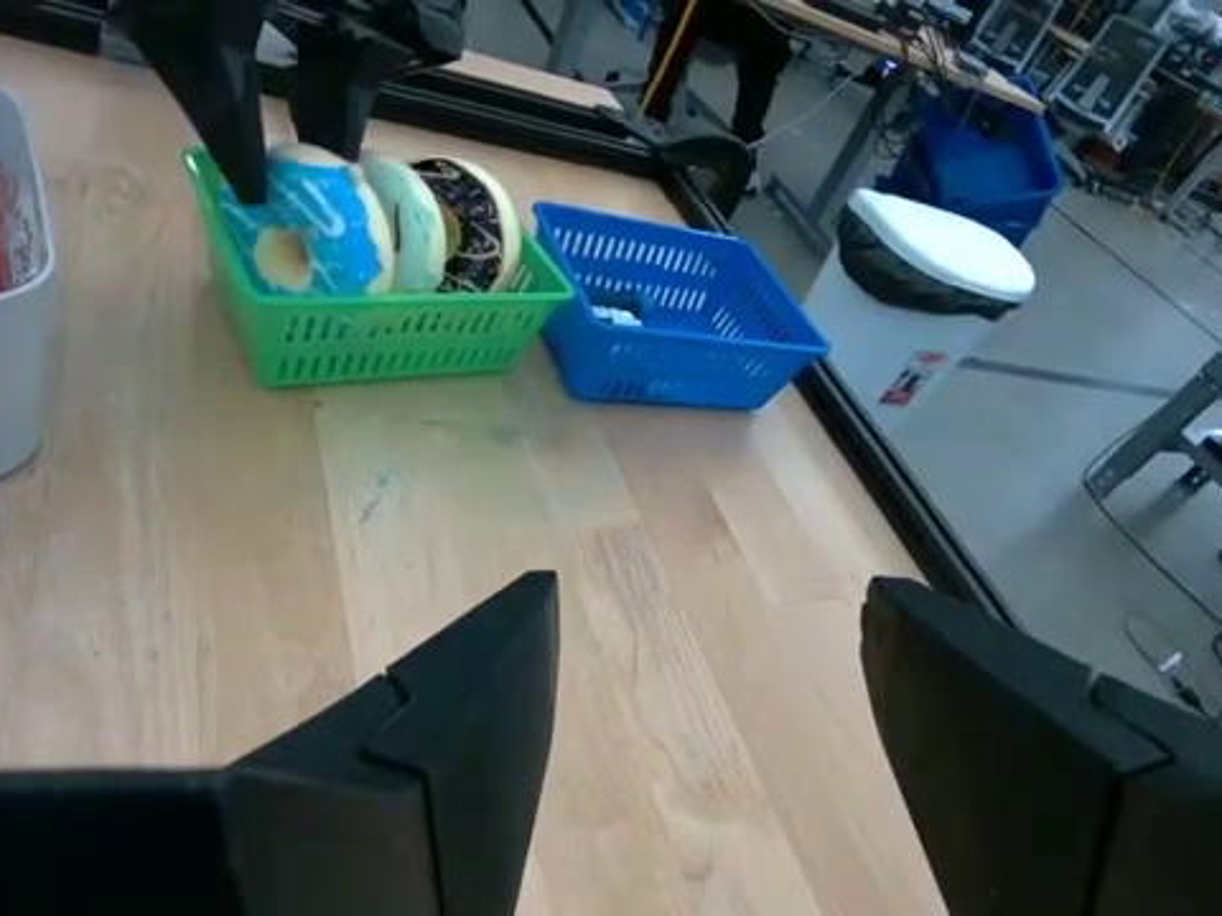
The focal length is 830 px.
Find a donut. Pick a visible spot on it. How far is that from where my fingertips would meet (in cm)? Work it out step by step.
Where the fingertips would meet: pixel (708, 603), depth ≈ 10.9 cm
Donut: pixel (314, 237), depth ≈ 33.1 cm
Forward = object depth - fingertip depth = 33.1 - 10.9 = 22.2 cm
Right of the fingertips ≈ -13.8 cm
Down from the fingertips ≈ -11.0 cm
Total distance = √(forward² + right² + down²) = √(22.2² + (-13.8)² + (-11.0)²) = 28.4 cm
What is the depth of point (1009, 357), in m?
3.052
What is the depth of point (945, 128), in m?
2.835
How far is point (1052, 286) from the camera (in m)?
3.849
